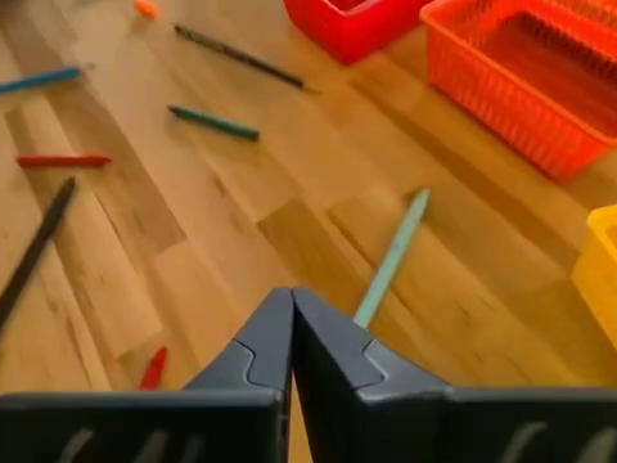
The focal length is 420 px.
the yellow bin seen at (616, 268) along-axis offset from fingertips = 3.5 in.
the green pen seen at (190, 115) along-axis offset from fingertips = 10.5 in.
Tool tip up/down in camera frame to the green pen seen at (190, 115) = Up.
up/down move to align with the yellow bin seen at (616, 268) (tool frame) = 1.3 in down.
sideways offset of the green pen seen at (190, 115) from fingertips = 2.5 in to the left.
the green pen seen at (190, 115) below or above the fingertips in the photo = Above.
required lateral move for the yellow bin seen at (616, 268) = Right.
